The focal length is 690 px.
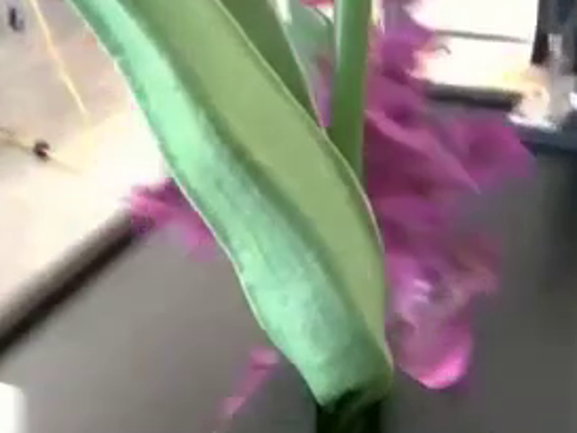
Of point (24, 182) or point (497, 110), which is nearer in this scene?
point (497, 110)

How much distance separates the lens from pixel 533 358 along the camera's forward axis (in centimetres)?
50.5

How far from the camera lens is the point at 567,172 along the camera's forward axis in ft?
2.268

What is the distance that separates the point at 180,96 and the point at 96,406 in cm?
47.1

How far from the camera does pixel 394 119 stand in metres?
0.287

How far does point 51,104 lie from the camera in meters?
3.132

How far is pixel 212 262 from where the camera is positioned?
64.5cm

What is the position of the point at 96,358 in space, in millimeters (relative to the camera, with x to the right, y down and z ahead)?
(-161, 118, 560)

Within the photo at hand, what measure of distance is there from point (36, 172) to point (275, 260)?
107.31 inches

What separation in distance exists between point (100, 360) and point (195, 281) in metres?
0.114

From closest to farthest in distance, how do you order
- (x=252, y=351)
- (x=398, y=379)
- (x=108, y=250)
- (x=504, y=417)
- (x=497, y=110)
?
(x=398, y=379)
(x=504, y=417)
(x=252, y=351)
(x=108, y=250)
(x=497, y=110)

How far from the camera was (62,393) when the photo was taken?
531 millimetres

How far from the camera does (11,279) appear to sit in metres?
2.090

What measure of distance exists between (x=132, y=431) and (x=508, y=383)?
0.276m

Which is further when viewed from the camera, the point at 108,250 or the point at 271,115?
the point at 108,250

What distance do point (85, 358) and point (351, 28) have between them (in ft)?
1.708

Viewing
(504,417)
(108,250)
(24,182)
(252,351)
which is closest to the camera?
(504,417)

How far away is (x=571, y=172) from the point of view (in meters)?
0.690

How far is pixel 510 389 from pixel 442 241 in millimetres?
247

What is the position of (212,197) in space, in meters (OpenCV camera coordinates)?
(-0.011, -0.003, 0.099)

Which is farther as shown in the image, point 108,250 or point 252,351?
point 108,250

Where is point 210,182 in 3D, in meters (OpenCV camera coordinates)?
(-0.011, -0.005, 0.098)

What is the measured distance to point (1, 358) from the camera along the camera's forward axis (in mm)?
574
